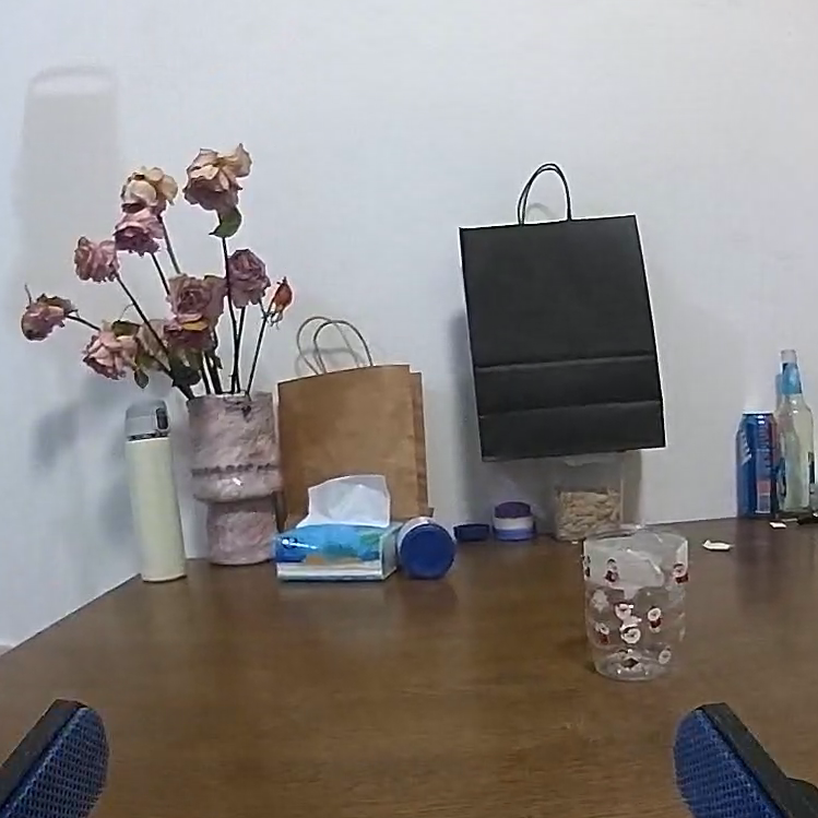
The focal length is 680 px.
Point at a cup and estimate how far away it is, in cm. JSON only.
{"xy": [632, 571], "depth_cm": 39.9}
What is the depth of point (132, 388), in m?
1.011
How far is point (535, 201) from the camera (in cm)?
94.9
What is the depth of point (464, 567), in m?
0.820
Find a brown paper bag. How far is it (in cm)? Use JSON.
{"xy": [347, 418], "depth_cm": 93.4}
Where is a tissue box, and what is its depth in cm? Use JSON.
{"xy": [311, 552], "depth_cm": 78.1}
